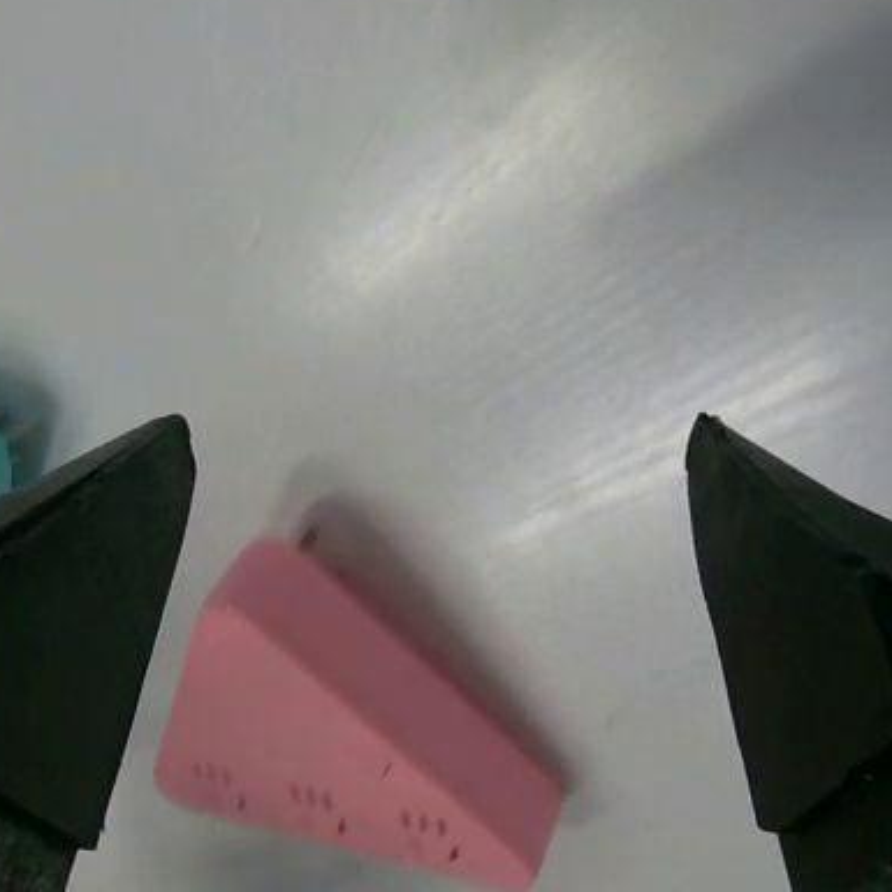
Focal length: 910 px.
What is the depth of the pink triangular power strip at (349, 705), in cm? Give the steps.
True size ≈ 11.3 cm
Endpoints: (185, 660), (529, 755)
Size in pixels = √((529 − 185)² + (755 − 660)²) = 357 px
Depth = focal length × true size ÷ size in pixels = 910 × 11.3 ÷ 357 = 28.8 cm
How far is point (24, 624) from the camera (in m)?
0.095
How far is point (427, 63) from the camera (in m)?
0.235
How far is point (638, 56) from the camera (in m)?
0.214
